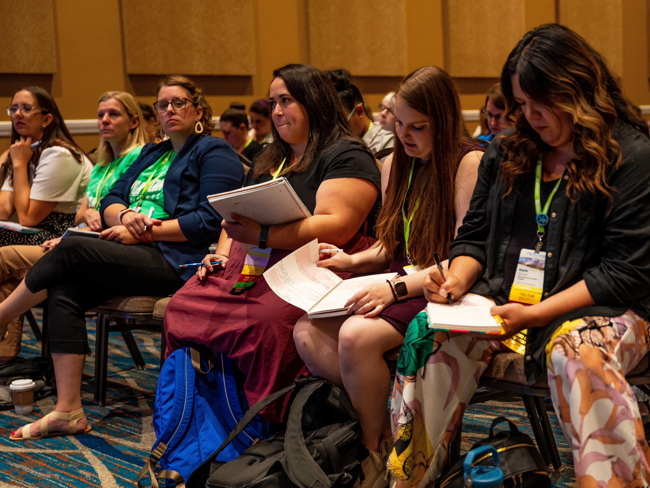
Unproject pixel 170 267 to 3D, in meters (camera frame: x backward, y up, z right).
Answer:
(-2.62, -0.10, -0.63)

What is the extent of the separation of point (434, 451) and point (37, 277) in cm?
174

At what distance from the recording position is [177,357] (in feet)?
6.96

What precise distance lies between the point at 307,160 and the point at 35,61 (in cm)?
375

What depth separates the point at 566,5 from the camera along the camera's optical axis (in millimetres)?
7789

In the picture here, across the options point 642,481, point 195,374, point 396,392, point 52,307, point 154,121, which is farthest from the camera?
point 154,121

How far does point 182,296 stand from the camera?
7.41ft

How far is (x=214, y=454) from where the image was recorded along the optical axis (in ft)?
6.08

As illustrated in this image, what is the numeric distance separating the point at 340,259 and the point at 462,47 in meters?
5.78

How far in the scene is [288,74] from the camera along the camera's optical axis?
2359mm

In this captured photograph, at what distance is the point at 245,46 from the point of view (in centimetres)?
596

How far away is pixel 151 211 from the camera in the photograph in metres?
2.78

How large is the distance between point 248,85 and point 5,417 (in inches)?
162

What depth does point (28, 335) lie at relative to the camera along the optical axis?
13.3 feet

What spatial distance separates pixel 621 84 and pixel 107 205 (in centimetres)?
219

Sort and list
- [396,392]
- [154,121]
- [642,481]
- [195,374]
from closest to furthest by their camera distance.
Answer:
[642,481], [396,392], [195,374], [154,121]

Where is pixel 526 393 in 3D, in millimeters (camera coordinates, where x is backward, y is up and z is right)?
(-1483, -348, 469)

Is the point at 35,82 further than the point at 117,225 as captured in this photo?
Yes

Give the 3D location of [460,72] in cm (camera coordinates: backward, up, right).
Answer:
(-721, 193, 152)

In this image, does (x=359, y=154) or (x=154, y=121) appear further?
(x=154, y=121)

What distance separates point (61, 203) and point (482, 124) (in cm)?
269

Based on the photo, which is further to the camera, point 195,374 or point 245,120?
point 245,120

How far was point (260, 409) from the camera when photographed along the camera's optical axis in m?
1.82
